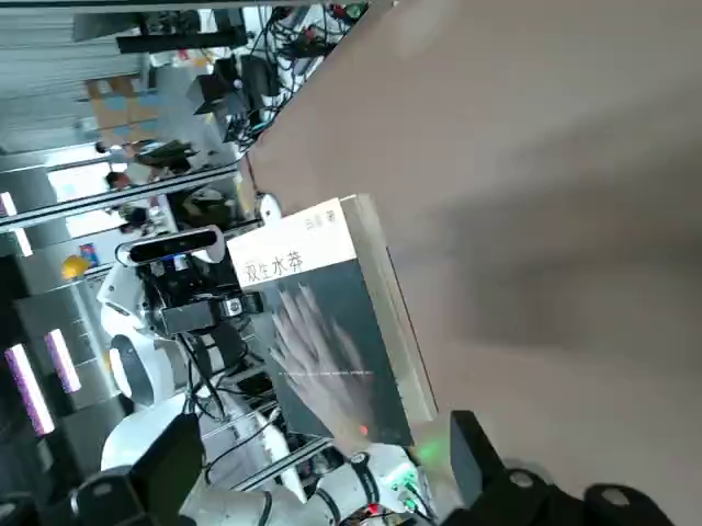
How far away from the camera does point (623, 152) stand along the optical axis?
44.4cm

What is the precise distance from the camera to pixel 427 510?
1073 mm

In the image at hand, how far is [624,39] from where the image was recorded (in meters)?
0.41

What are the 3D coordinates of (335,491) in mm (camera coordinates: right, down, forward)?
(-43, 564, 1050)

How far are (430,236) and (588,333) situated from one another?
0.31 metres

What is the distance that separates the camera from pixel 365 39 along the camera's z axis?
0.75 meters

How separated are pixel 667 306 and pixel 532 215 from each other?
186mm

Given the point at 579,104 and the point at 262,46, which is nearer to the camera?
the point at 579,104

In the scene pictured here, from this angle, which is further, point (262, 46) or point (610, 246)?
point (262, 46)

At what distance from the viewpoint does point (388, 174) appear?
2.676 feet

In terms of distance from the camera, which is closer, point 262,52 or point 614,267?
point 614,267

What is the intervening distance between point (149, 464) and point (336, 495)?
107.2 cm

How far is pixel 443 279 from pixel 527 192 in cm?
25.3

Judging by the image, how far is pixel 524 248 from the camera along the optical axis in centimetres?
59.2

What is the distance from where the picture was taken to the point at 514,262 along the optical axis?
2.020 feet

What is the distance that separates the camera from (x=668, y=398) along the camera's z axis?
483 mm

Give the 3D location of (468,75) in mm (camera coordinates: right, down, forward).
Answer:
(161, -263, 584)
